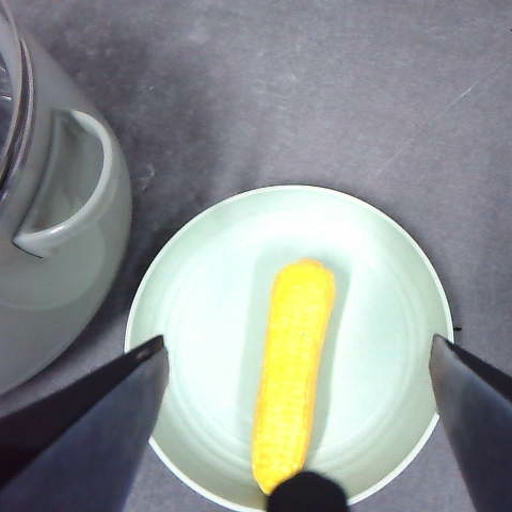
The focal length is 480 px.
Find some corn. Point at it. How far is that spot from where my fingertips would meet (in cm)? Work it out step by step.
Where the fingertips would meet: at (299, 347), depth ≈ 13.4 cm
Corn: at (302, 304), depth ≈ 28.4 cm
Ahead = object depth − fingertip depth = 28.4 − 13.4 = 15.0 cm
Right of the fingertips ≈ 0.2 cm
Down from the fingertips ≈ 0.4 cm
Total distance = √(ahead² + right² + down²) = √(15.0² + 0.2² + 0.4²) = 15.0 cm
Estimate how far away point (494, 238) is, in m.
0.330
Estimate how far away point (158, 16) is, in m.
0.416
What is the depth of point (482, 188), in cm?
34.3
